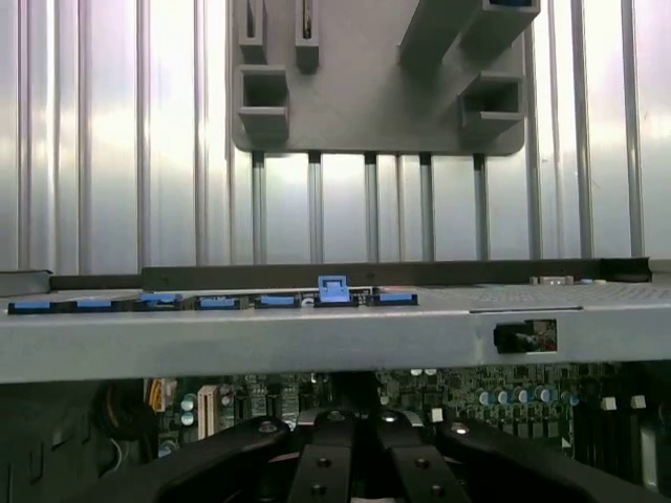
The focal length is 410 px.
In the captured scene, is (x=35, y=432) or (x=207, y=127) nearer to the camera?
(x=35, y=432)

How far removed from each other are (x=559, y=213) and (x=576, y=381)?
0.393 ft

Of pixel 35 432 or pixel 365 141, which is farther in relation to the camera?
pixel 365 141

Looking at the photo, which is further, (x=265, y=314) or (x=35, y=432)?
(x=35, y=432)

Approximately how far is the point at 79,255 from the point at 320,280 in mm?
198

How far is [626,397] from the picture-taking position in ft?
0.890

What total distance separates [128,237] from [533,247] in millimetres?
286

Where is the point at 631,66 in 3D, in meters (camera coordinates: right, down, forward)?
(0.226, -0.145, 0.311)

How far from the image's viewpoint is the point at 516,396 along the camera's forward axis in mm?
273

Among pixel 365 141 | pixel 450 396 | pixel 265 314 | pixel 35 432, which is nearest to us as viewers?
pixel 265 314

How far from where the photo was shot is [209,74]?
290mm

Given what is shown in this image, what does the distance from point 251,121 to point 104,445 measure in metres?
0.204

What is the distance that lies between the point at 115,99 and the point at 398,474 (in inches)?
11.91

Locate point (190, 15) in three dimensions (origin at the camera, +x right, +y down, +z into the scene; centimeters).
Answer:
(-10.3, -17.2, 29.1)

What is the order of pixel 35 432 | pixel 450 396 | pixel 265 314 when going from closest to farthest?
pixel 265 314 < pixel 35 432 < pixel 450 396

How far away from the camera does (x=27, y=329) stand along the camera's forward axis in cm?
11.5

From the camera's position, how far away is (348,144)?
0.955 feet

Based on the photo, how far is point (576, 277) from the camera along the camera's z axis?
0.282 meters

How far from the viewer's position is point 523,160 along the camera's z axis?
30.2 centimetres

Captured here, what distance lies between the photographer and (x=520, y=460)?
8.7 cm

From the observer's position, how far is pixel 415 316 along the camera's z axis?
0.400 feet

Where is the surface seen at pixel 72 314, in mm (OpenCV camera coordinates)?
(-83, 19, 130)

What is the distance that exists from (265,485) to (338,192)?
8.72 inches
